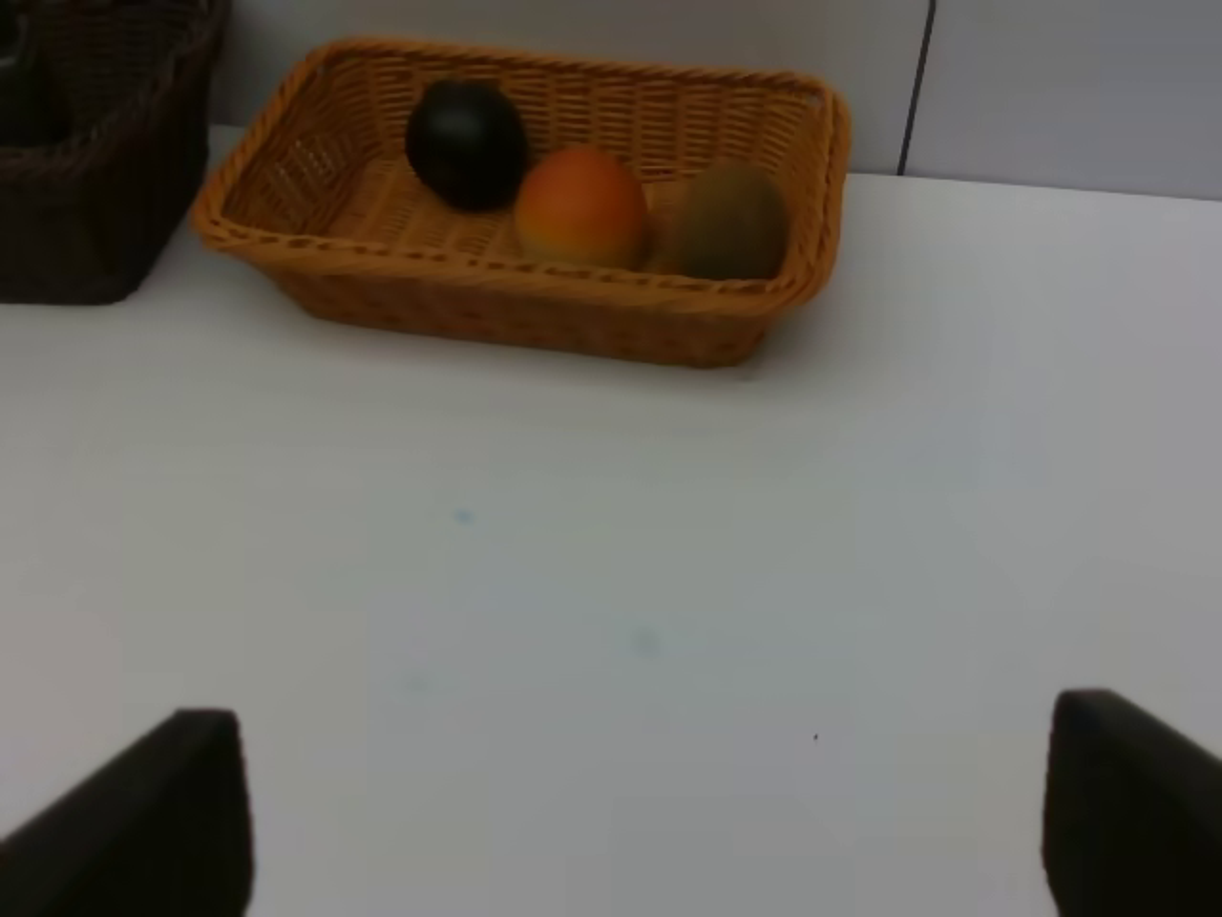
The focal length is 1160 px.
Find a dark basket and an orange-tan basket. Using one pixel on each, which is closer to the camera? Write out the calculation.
Dark basket: pixel (96, 201), depth ≈ 54.2 cm
Orange-tan basket: pixel (316, 199), depth ≈ 61.8 cm
Depths: 54.2 < 61.8
Closer: dark basket
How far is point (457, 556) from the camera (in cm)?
47.7
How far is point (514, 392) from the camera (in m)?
0.543
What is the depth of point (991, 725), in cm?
42.1
